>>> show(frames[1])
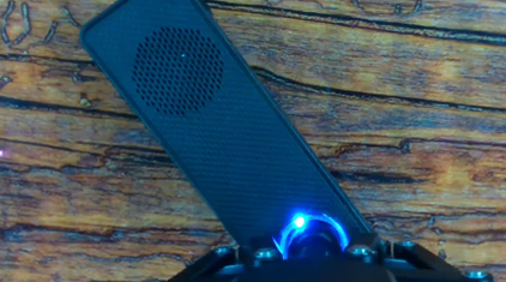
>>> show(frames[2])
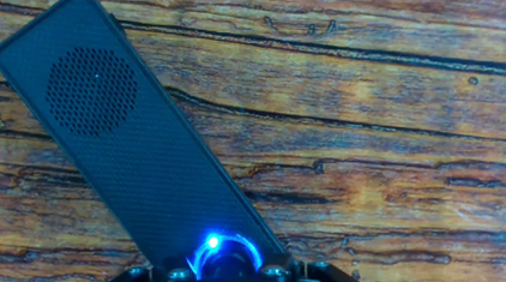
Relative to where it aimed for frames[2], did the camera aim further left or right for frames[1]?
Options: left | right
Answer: left
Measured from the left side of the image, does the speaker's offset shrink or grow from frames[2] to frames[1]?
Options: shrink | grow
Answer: grow
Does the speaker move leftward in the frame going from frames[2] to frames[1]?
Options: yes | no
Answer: no
